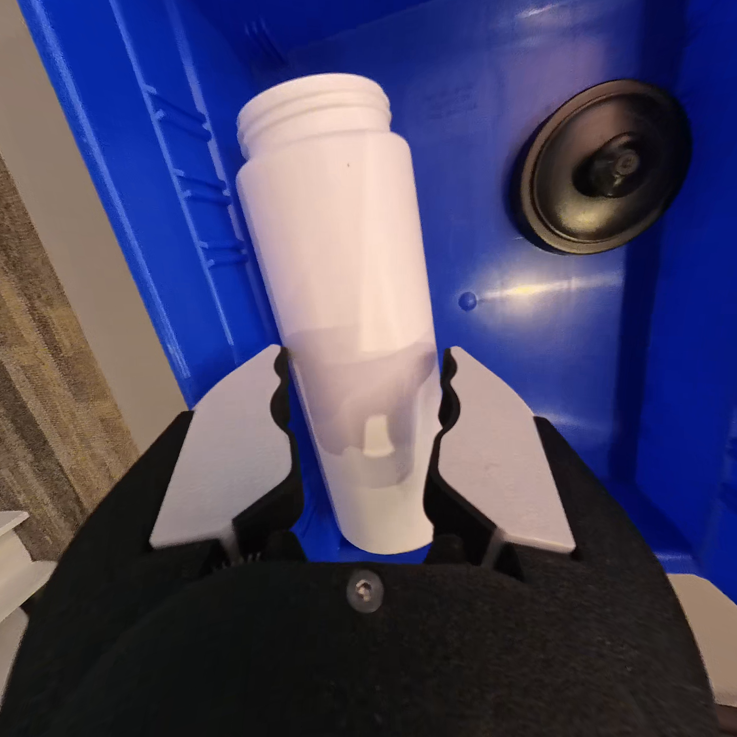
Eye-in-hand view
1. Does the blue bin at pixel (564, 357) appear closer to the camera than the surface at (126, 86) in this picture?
no
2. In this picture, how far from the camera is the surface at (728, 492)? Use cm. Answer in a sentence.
From where the picture was taken, the surface at (728, 492) is about 14.1 cm away.
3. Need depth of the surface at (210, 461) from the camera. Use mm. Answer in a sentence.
The distance between the lens and the surface at (210, 461) is 75 mm.
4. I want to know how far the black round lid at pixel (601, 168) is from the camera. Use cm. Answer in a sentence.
From the lens, the black round lid at pixel (601, 168) is about 12.5 cm away.
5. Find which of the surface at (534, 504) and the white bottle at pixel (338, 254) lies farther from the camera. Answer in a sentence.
When the surface at (534, 504) and the white bottle at pixel (338, 254) are compared by camera distance, the farther is the white bottle at pixel (338, 254).
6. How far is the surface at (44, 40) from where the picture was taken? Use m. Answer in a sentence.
The surface at (44, 40) has a depth from the camera of 0.078 m.
